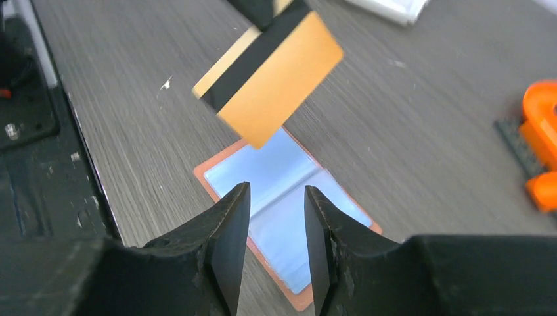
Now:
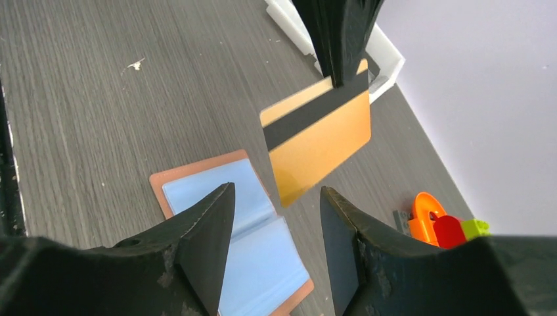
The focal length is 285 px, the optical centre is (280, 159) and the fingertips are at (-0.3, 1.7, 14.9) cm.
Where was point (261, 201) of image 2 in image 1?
[302, 160]
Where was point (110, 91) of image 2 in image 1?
[152, 114]
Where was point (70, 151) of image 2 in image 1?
[134, 169]
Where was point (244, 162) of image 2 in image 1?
[277, 130]
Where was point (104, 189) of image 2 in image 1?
[162, 191]
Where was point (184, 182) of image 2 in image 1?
[222, 165]
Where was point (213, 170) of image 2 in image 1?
[247, 146]
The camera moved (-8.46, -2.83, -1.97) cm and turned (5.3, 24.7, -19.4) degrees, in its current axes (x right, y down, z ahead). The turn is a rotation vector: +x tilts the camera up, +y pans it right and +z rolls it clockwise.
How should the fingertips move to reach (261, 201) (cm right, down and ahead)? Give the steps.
In image 1: (302, 160)
Lens distortion: small
Without the rotation = (302, 160) rotated by (-5.3, -24.7, 19.4) degrees = (170, 173)
Shift in x = 170 - 261 = -91 px
Pixels from centre = 170 - 280 = -110 px
Depth = (focal length * move right - pixels from centre * move ahead) / shift = (285 * (-8.46) - (-110) * (-1.97)) / (-91) = (-2411.1 - 216.7) / (-91) = -2627.8 / (-91) = 28.9 cm
Right of the camera = (x - centre x) * depth / focal length = (261 - 280) * 28.9 / 285 = -1.9 cm
Down from the camera = (y - centre y) * depth / focal length = (201 - 159) * 28.9 / 285 = 4.3 cm
From the fingertips = (right, down, depth) - fingertips = (-1.9, 4.3, 28.9) - (-0.3, 1.7, 14.9) = (-1.6, 2.6, 14.0) cm
Would closing now pinch that exact spot? no
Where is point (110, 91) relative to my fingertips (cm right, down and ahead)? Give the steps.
In image 1: (152, 114)
Lens distortion: small
Without the rotation = (152, 114) rotated by (-5.3, -24.7, 19.4) degrees = (-8, 51)
Shift in x = -8 - 110 = -118 px
Pixels from centre = -8 - 280 = -288 px
Depth = (focal length * move right - pixels from centre * move ahead) / shift = (285 * (-8.46) - (-288) * (-1.97)) / (-118) = (-2411.1 - 567.36) / (-118) = -2978.46 / (-118) = 25.2 cm
Right of the camera = (x - centre x) * depth / focal length = (110 - 280) * 25.2 / 285 = -15.0 cm
Down from the camera = (y - centre y) * depth / focal length = (91 - 159) * 25.2 / 285 = -6.0 cm
From the fingertips = (right, down, depth) - fingertips = (-15.0, -6.0, 25.2) - (-0.3, 1.7, 14.9) = (-14.7, -7.7, 10.3) cm
Would closing now pinch that exact spot? no
